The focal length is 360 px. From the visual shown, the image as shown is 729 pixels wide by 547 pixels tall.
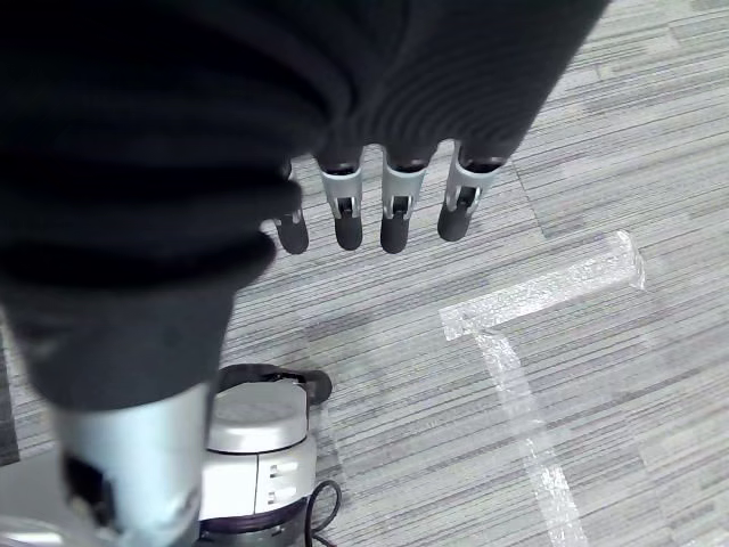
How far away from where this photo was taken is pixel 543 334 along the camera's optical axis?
0.60 meters

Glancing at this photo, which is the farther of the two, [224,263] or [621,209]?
[621,209]

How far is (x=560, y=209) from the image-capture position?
25.02 inches

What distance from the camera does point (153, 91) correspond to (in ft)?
0.15

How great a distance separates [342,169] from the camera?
0.398ft

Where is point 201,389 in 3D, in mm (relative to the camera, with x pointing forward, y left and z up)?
(81, 33, -22)

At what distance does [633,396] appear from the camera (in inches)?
23.11

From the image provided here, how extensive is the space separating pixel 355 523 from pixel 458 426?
214mm

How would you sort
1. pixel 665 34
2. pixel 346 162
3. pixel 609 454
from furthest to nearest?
pixel 665 34
pixel 609 454
pixel 346 162

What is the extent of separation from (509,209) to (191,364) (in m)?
0.66

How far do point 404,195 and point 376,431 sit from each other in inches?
18.96

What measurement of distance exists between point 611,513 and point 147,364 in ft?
2.45

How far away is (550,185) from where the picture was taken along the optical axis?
0.64m

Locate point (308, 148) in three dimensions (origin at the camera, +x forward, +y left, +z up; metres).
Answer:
(0.071, 0.008, 0.028)

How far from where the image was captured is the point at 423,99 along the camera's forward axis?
7.4 centimetres

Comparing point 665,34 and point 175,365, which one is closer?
point 175,365

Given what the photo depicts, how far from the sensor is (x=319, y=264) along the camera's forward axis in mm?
606

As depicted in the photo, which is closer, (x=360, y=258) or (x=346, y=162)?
(x=346, y=162)

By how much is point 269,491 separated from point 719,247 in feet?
2.77

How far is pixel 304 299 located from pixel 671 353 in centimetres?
62.0

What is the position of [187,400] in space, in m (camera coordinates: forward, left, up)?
(0.080, 0.035, -0.024)

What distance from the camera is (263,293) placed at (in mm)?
589

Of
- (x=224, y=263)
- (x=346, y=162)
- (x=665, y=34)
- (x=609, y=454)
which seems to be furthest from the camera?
(x=665, y=34)
